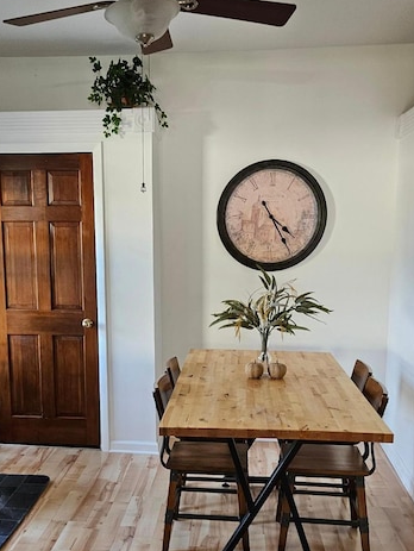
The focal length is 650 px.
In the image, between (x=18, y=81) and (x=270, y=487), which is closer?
(x=270, y=487)

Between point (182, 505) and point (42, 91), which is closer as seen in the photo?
point (182, 505)

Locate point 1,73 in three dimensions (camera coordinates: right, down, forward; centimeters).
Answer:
(-142, -138, 460)

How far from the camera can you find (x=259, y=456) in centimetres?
439

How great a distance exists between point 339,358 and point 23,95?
2.89 m

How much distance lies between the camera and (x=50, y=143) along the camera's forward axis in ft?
14.1

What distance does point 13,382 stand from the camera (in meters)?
4.44

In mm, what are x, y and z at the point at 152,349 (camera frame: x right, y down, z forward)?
(-365, 499, 4355)

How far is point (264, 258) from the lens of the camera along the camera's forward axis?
4.68 meters

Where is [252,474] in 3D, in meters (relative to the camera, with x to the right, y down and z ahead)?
(0.29, 1.25, 4.01)

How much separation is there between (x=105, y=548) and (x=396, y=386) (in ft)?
7.48

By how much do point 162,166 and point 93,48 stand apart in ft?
2.85

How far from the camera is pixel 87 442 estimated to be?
174 inches

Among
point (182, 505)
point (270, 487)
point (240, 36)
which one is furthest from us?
point (240, 36)

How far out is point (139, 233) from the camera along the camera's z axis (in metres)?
4.30

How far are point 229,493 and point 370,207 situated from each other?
2.25 m

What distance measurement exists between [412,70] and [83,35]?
2.14m

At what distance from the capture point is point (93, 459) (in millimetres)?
4199

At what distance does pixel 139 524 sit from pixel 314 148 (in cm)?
277

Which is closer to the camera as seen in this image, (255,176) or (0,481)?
(0,481)

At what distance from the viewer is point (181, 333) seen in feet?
15.6

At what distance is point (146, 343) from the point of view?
4353mm

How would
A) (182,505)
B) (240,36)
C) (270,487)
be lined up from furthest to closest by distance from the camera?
(240,36) → (182,505) → (270,487)
